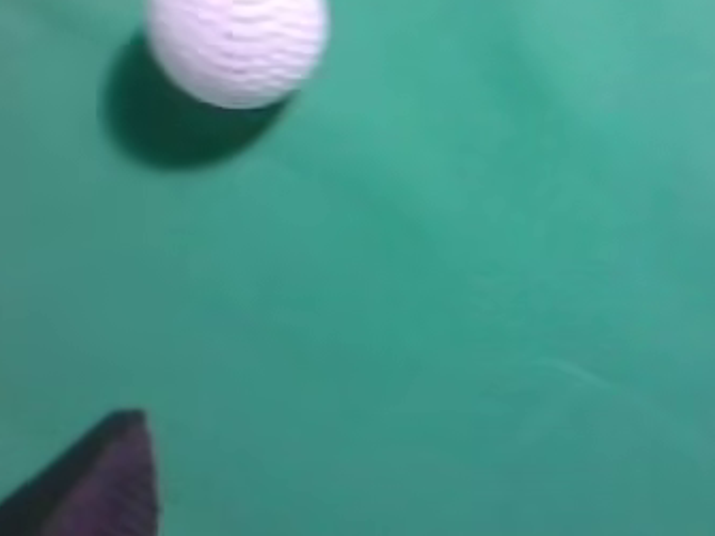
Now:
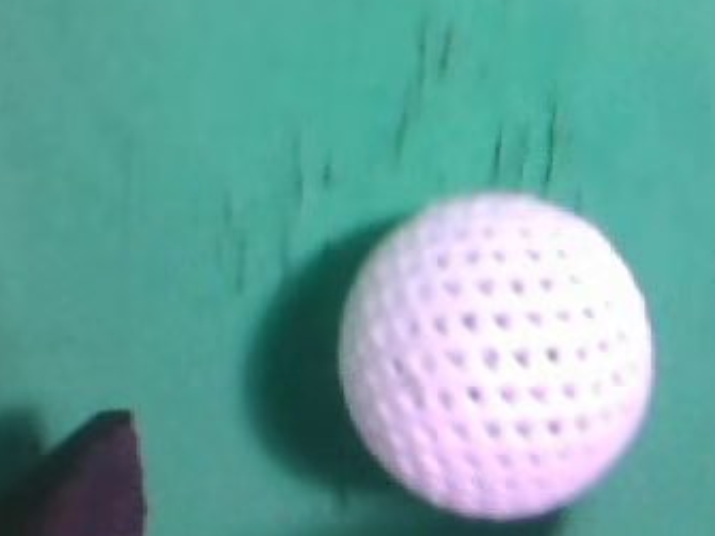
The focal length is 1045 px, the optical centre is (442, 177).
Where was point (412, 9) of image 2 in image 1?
out of view
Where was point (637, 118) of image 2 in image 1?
out of view
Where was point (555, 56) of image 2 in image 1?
out of view
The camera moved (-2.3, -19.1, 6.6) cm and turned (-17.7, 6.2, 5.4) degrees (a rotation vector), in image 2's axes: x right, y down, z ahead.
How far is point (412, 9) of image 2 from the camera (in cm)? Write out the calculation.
Same point in image 1: out of view, so can't triangulate
Depth by eye ≈ 14.9 cm
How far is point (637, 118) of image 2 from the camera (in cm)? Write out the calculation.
Same point in image 1: out of view, so can't triangulate
Depth by eye ≈ 15.2 cm
